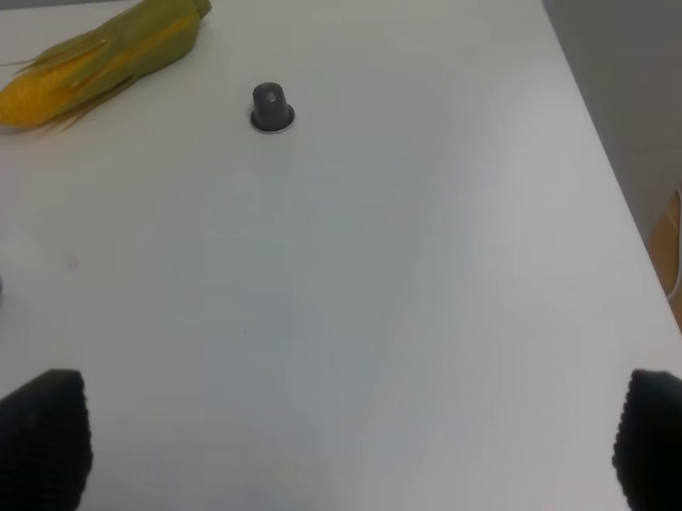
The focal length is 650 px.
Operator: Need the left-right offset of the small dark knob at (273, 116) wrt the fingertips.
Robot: 4.5 cm left to line up with the small dark knob at (273, 116).
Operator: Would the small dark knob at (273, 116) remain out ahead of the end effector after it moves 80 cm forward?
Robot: No
